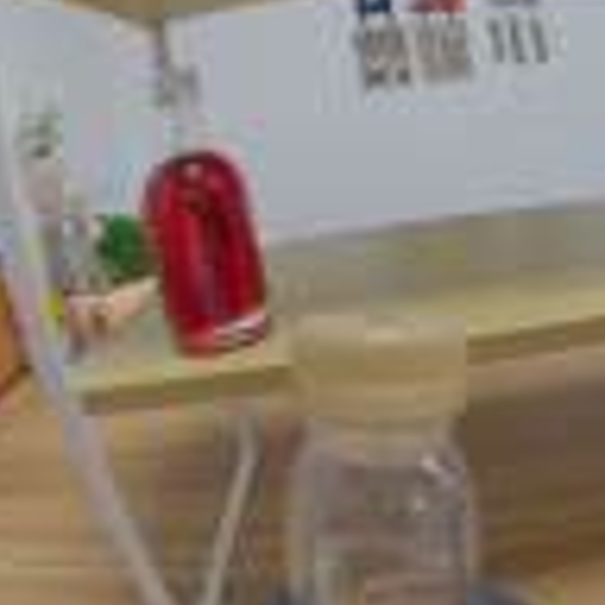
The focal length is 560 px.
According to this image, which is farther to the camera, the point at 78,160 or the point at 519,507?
the point at 78,160

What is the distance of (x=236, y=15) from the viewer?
1815 millimetres

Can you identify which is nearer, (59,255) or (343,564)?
(343,564)

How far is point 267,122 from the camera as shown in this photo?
6.350ft

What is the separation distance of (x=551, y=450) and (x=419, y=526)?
30.1 cm

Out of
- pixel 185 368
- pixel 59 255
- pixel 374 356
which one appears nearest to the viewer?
pixel 374 356

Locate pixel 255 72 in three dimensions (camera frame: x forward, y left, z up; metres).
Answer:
(1.879, 0.187, 0.834)

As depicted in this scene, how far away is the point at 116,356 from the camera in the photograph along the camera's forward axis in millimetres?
208

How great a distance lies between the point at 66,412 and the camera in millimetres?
184

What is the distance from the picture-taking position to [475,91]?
182.3cm

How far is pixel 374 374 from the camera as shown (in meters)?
0.087

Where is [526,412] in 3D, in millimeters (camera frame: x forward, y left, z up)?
(394, -171, -85)

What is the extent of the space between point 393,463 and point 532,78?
206.3cm

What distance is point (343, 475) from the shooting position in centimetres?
9.2

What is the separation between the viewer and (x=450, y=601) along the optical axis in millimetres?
91

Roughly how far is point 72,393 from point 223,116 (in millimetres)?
1911

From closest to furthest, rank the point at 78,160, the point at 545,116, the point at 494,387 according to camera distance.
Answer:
the point at 494,387 < the point at 78,160 < the point at 545,116

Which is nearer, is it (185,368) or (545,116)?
(185,368)

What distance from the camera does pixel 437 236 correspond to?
0.299 metres

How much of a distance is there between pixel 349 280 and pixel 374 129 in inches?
70.26

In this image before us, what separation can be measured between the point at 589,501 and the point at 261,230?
1.857 meters

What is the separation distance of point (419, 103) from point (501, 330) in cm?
187.8

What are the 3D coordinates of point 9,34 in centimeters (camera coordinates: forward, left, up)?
(124.7, 84.5, 74.9)
